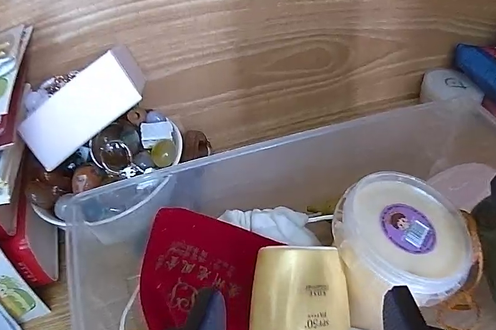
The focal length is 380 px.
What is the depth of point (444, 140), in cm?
26.5
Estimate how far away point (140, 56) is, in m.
0.240
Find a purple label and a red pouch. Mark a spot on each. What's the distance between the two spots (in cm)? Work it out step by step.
Purple label: at (408, 228), depth ≈ 16.9 cm
Red pouch: at (193, 250), depth ≈ 16.8 cm
Gap across the image ≈ 9.8 cm
Depth gap = 16.9 − 16.8 = 0.1 cm
Distance = √(gap across the image² + depth gap²) = √(9.8² + 0.1²) = 9.8 cm
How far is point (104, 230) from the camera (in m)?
0.191
